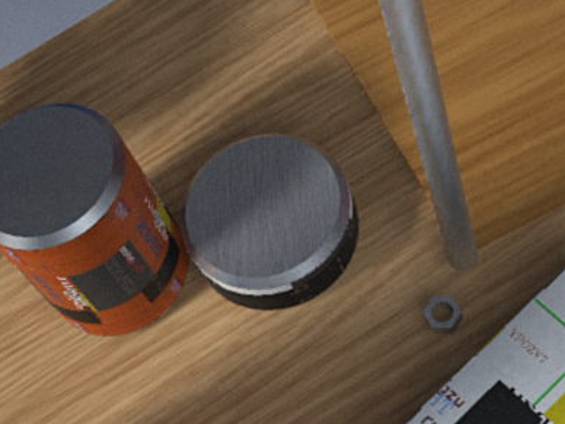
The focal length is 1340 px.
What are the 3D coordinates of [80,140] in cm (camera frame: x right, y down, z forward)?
(-9.0, -3.2, 60.0)

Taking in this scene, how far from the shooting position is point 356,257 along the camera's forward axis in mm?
667

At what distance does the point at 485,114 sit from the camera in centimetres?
68.1

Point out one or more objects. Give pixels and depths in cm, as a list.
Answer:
- nut [439,305]: 64.0 cm
- can [270,222]: 64.6 cm

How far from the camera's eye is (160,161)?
0.72m

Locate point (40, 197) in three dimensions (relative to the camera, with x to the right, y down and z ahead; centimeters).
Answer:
(-10.6, -0.6, 59.1)

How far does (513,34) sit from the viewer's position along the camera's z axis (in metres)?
0.70

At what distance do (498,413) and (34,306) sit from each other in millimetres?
253

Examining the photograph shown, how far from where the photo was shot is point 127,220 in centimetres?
60.3

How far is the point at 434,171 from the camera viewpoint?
1.845 feet

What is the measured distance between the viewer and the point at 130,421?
0.65 m

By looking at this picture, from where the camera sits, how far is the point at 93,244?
1.945 ft
